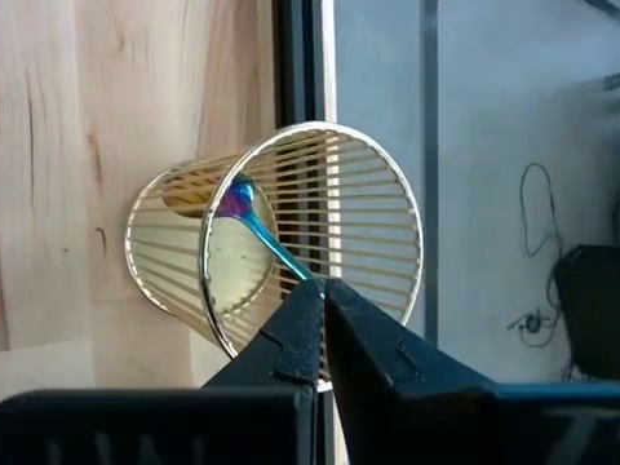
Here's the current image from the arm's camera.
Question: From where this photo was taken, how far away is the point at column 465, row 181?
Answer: Approximately 1488 mm

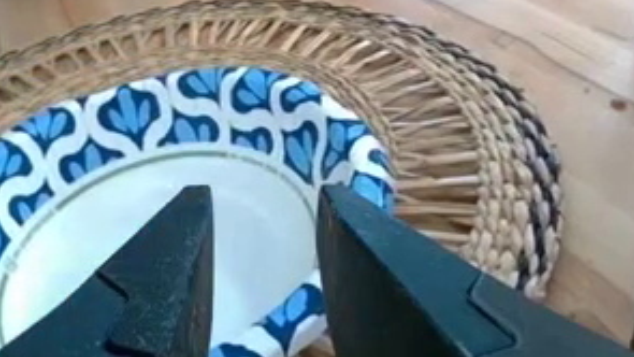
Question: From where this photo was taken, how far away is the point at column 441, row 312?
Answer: Approximately 70 mm

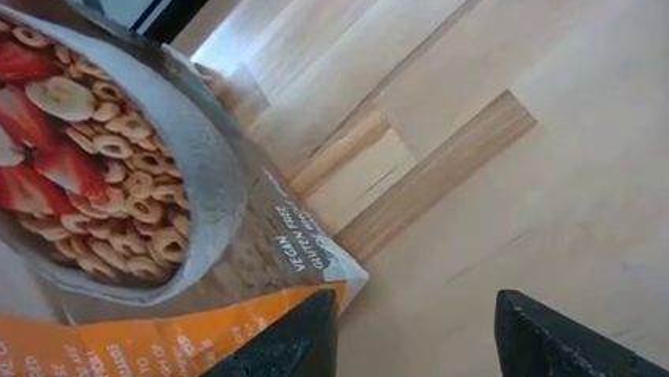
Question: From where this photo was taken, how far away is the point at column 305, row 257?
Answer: Approximately 221 mm

